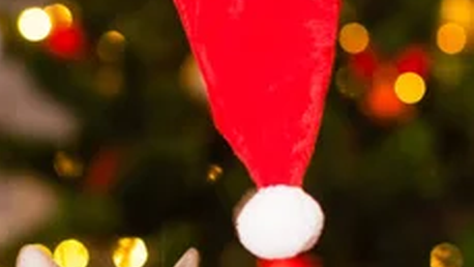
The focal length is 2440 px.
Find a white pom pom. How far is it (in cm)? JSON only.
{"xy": [280, 222], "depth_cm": 150.1}
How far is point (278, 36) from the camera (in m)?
1.51
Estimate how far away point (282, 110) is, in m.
1.51
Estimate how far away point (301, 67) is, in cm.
151.0
